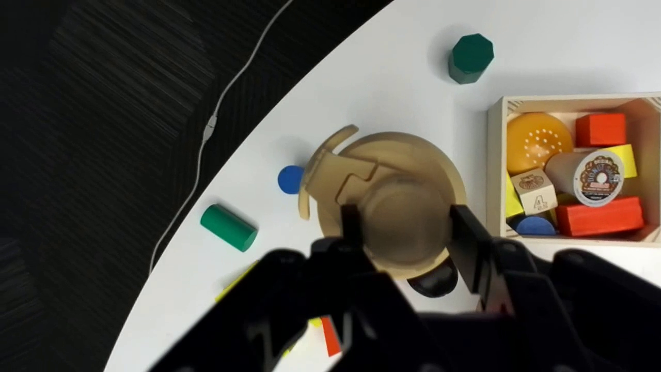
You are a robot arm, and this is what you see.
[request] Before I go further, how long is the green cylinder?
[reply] 2.5 inches
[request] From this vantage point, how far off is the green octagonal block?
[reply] 14.3 inches
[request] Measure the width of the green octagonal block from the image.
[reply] 1.5 inches
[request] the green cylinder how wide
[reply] 1.2 inches
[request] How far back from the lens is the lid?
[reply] 6.3 inches
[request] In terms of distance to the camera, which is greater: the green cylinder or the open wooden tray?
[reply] the green cylinder
